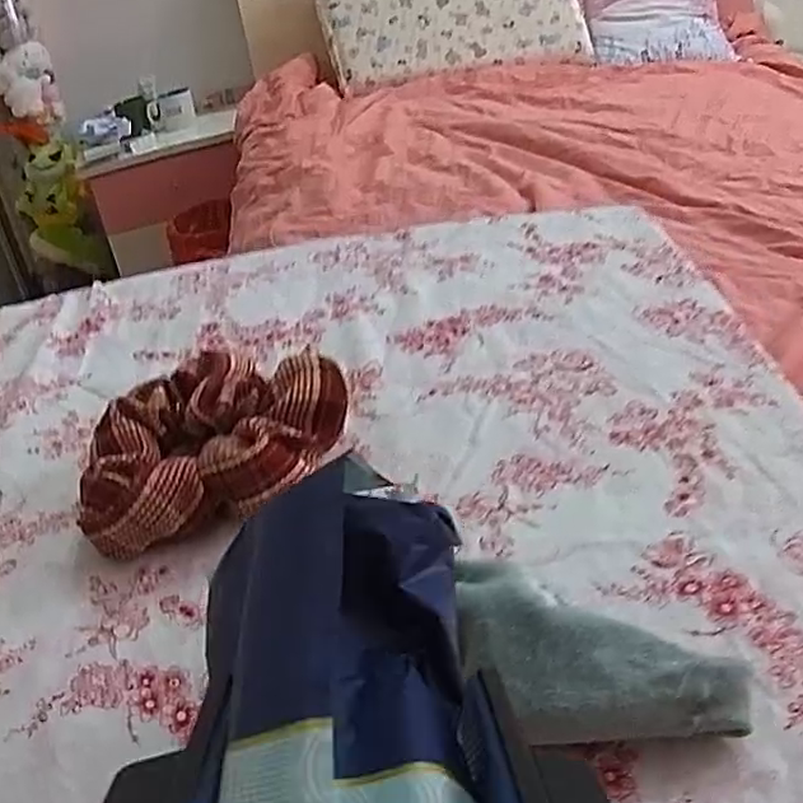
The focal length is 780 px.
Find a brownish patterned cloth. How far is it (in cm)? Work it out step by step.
Pixel: (154, 429)
Endpoints: (78, 514), (339, 369)
Span in the image = sqrt((339 - 78)^2 + (514 - 369)^2) = 299 px
True span: about 10.1 cm
Depth = focal length * true span / span in the image = 780 * 10.1 / 299 = 26.3 cm
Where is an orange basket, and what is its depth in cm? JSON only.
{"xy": [196, 233], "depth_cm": 178.5}
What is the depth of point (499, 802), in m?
0.085
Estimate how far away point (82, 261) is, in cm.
211.4
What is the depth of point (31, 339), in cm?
40.2
